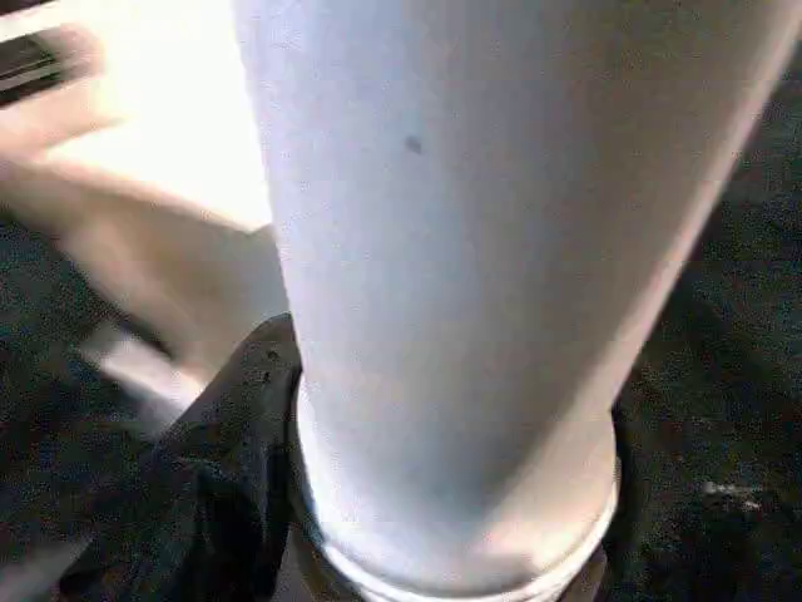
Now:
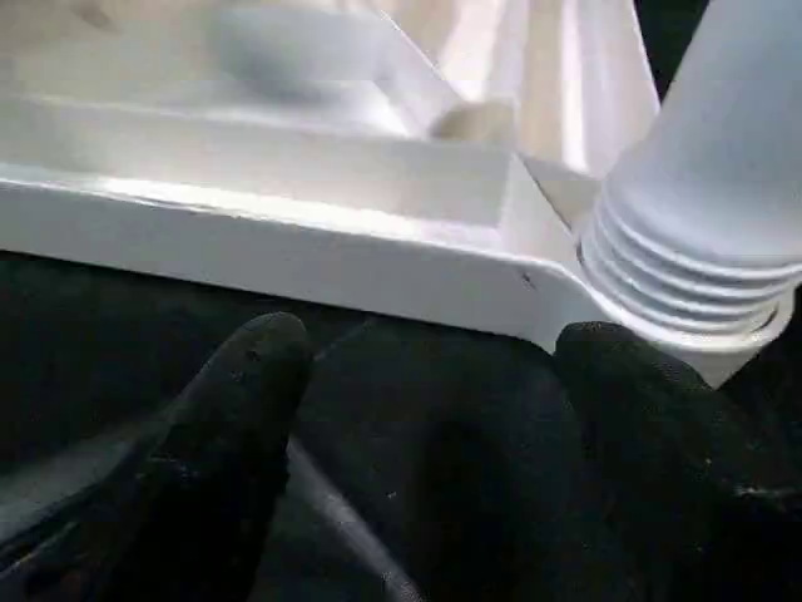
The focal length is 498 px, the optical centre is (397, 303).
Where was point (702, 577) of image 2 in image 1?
on the gripper
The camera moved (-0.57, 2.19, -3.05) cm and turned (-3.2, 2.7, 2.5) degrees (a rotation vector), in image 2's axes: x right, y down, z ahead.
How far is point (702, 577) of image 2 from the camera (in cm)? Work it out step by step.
Same point in image 1: it moves with the camera, so can't triangulate
Depth: about 6.2 cm
